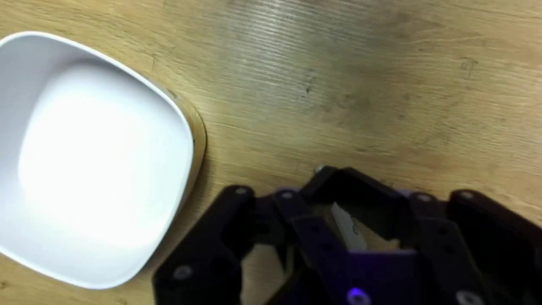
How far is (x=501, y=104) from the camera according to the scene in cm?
27.3

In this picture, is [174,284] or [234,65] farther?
[234,65]

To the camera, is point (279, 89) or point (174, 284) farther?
point (279, 89)

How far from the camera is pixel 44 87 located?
28.0cm

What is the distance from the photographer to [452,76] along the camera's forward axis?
27.2cm

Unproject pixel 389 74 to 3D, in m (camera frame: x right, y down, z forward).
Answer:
(0.102, -0.069, 0.273)

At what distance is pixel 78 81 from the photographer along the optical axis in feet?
0.926

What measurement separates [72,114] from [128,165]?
0.069 meters

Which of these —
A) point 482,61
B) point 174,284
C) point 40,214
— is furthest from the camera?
point 40,214

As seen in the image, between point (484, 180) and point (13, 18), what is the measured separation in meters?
0.450

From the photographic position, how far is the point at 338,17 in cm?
26.8

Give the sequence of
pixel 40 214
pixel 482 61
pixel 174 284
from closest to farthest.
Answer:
1. pixel 174 284
2. pixel 482 61
3. pixel 40 214

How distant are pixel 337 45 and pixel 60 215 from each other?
0.302 m

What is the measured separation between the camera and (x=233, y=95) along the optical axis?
280 millimetres

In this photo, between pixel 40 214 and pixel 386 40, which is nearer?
pixel 386 40

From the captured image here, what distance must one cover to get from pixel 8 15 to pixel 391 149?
1.199ft

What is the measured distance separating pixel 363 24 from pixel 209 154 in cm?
17.8

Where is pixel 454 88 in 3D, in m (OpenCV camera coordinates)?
(0.159, -0.057, 0.273)

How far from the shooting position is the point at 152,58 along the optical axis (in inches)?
10.97

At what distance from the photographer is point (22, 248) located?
0.823ft

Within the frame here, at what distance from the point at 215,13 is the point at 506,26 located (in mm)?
249

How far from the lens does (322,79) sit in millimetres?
275

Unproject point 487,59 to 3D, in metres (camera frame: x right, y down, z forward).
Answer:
(0.185, -0.081, 0.268)
